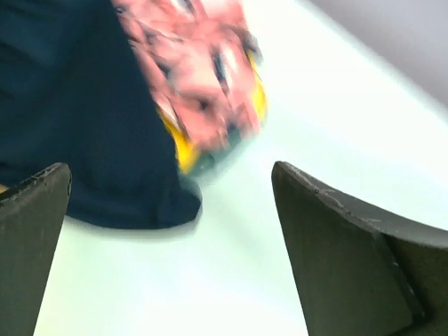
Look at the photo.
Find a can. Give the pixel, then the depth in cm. I can't see the can here.
